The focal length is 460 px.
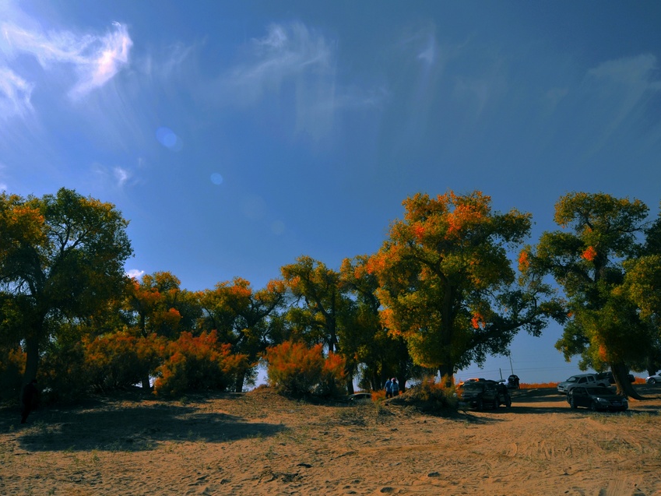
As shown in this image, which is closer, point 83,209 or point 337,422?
point 337,422

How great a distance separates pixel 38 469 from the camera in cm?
961

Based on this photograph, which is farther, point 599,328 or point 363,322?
point 363,322

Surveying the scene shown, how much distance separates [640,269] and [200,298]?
39732 millimetres

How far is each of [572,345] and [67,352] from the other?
3019 centimetres

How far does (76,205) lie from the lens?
867 inches

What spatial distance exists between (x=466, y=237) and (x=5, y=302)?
23.1m

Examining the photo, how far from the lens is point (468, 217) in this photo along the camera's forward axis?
85.1ft

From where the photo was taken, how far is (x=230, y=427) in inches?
587

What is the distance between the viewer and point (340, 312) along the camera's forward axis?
40.6 m

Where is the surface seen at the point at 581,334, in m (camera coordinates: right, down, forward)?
(16.49, 5.70, 30.66)

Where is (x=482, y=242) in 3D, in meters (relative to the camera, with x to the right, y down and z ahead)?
(8.66, -0.30, 26.48)

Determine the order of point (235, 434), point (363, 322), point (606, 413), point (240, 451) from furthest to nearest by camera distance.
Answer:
point (363, 322)
point (606, 413)
point (235, 434)
point (240, 451)

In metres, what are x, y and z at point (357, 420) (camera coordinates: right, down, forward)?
(0.98, 6.27, 16.74)

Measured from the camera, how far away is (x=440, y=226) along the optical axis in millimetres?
25445

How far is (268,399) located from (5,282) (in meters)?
12.9

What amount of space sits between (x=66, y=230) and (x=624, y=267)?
1168 inches

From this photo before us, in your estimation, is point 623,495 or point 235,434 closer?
point 623,495

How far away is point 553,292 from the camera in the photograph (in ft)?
103

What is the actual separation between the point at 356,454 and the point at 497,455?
10.5 ft

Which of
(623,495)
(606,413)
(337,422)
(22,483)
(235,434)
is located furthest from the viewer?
(606,413)

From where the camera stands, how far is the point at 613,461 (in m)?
9.48

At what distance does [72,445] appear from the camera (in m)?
12.3
